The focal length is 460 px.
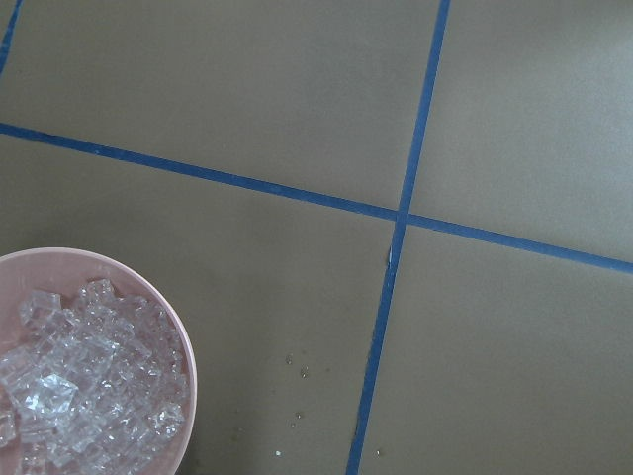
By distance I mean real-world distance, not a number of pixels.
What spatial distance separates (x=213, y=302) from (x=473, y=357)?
0.243 m

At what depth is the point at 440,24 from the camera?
460 millimetres

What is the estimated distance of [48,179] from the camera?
0.419m

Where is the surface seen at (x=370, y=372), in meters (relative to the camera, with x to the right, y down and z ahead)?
(0.048, 0.123, 0.412)

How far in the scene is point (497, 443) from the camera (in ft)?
1.343

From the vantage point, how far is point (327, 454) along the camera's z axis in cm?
40.1

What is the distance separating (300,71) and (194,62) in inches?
4.04

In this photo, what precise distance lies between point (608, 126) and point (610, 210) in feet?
0.282

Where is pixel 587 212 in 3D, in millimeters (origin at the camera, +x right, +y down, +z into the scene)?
(262, -23, 442)

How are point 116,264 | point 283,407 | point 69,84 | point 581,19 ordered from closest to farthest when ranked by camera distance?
point 116,264 → point 283,407 → point 69,84 → point 581,19

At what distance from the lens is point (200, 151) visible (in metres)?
0.430

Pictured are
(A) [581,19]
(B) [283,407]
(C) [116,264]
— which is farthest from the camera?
(A) [581,19]

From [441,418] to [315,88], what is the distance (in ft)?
1.081

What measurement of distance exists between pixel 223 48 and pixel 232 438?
363 millimetres

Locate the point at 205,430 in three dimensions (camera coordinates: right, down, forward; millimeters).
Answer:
(-97, 170, 398)

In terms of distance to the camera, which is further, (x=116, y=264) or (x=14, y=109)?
(x=14, y=109)

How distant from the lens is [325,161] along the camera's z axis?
435 mm

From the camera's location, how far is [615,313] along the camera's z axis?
431 millimetres

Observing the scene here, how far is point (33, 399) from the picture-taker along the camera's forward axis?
350 millimetres

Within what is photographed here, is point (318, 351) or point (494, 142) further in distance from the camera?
point (494, 142)

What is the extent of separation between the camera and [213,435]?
397 millimetres

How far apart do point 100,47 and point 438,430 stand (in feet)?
1.570

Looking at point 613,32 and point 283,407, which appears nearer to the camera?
point 283,407
